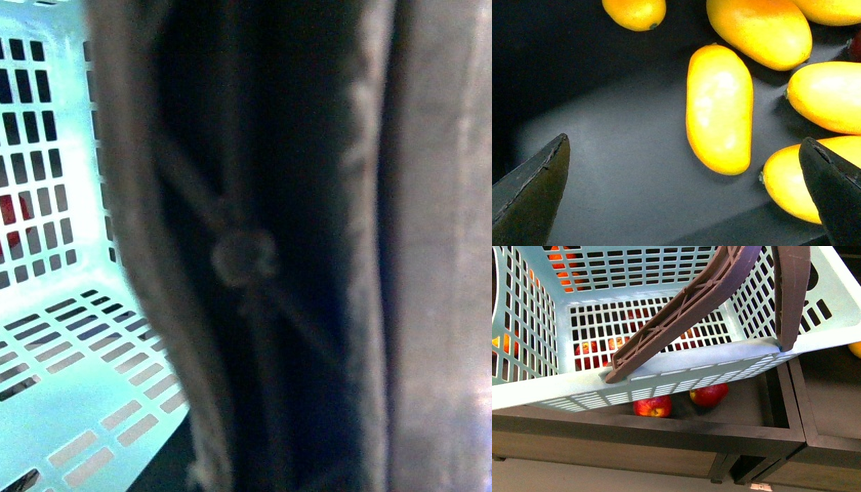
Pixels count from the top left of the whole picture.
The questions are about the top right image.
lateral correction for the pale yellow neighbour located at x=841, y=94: Right
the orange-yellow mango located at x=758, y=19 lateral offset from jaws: Right by 81 mm
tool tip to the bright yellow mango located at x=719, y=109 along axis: 118 mm
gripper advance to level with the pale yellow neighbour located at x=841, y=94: 111 mm
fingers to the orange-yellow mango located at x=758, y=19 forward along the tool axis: 176 mm
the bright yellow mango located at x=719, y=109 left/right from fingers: Right by 41 mm
